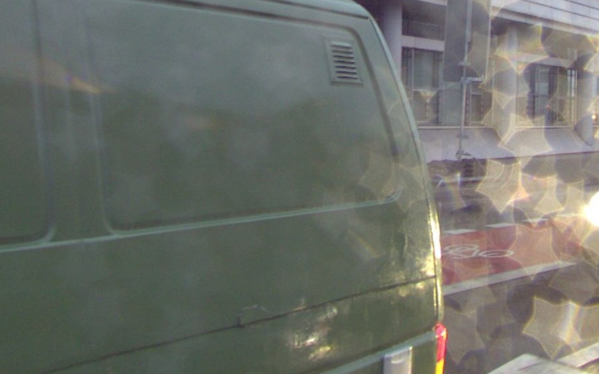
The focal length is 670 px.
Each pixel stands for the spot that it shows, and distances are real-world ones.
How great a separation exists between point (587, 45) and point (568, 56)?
1025 millimetres

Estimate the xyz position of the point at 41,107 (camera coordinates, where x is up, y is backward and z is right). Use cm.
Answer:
(15, -126, -48)

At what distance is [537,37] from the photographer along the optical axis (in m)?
23.7

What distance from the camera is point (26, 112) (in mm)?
1238

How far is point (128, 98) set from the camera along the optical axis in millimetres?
1341

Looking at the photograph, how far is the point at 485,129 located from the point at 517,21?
347 centimetres

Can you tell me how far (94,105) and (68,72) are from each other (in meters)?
0.08

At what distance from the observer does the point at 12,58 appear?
4.52 feet

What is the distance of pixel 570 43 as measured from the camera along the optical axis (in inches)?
1000

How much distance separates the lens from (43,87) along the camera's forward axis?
4.61 feet

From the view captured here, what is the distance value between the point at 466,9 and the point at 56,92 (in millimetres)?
15142

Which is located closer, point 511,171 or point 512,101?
point 511,171

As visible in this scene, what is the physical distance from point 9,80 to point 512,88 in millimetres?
21541

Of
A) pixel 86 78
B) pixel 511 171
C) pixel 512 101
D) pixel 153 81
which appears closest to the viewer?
pixel 86 78

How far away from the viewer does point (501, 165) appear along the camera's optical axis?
63.2 ft

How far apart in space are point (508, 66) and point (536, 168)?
4.12m

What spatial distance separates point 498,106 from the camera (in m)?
21.8

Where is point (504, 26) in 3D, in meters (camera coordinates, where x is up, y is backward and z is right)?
(4.97, -21.13, 6.54)

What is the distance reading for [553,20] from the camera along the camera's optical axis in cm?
2193

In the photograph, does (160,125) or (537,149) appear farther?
(537,149)

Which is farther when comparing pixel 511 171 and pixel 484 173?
pixel 511 171

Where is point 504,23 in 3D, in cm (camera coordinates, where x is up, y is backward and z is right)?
(503, -2111, 653)

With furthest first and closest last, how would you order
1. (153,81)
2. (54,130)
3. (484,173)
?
(484,173)
(153,81)
(54,130)
